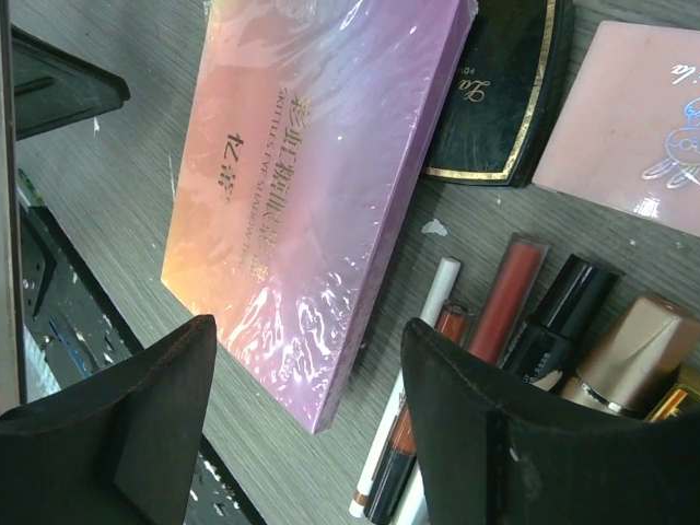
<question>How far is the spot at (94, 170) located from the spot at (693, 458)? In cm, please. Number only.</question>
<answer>38.4</answer>
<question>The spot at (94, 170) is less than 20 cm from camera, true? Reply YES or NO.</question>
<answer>NO</answer>
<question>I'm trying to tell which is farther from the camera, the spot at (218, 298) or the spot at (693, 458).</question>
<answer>spot at (218, 298)</answer>
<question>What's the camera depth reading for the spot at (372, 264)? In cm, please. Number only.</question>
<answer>17.4</answer>
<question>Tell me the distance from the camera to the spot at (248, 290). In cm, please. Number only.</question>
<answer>22.2</answer>
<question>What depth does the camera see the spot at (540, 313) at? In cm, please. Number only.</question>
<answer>15.9</answer>
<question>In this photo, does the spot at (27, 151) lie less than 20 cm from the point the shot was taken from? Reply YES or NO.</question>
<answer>NO</answer>
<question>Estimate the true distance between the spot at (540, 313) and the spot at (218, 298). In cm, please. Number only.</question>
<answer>15.3</answer>
